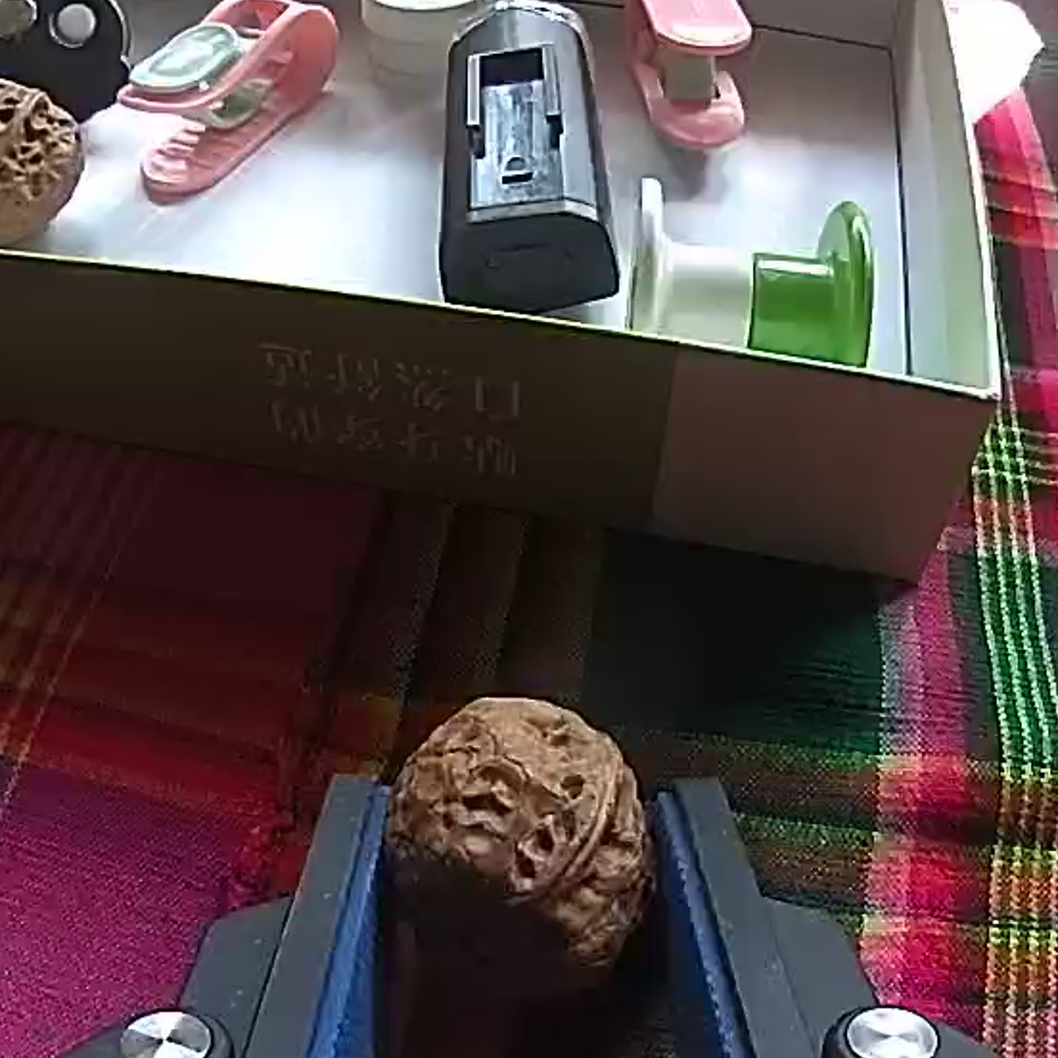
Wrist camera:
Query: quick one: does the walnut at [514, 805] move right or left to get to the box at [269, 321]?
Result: Left.
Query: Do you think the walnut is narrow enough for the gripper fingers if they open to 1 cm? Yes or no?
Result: No.
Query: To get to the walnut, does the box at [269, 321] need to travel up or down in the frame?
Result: Down.
